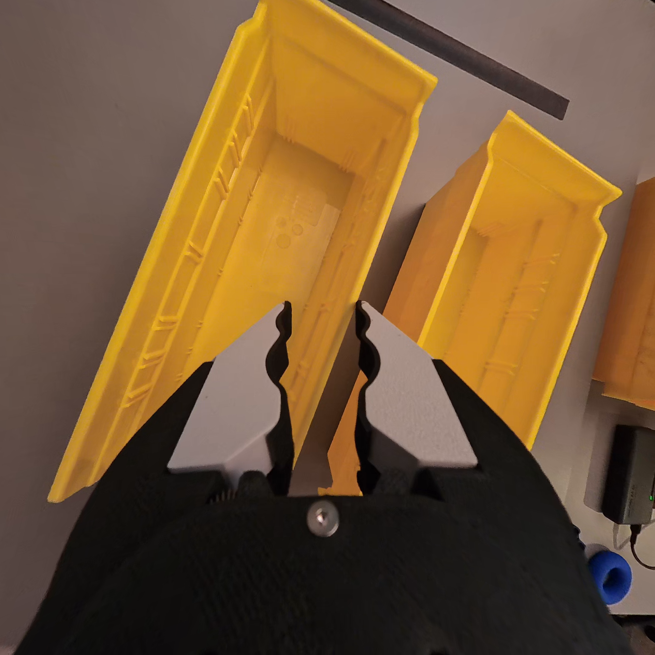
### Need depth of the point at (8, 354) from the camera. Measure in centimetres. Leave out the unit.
20.3

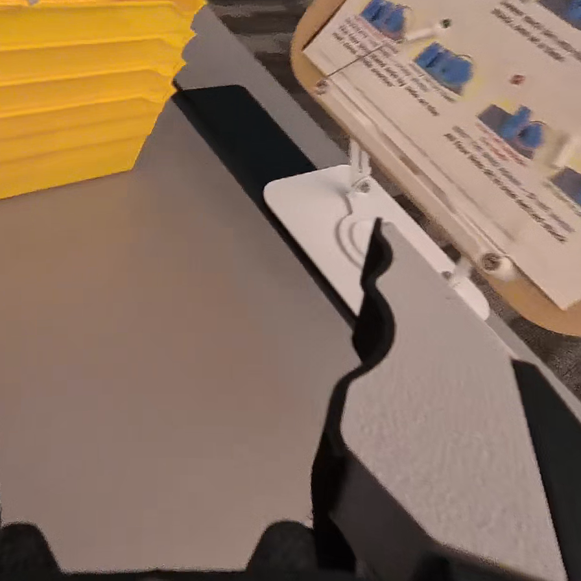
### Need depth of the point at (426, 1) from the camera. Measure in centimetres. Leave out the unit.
41.9

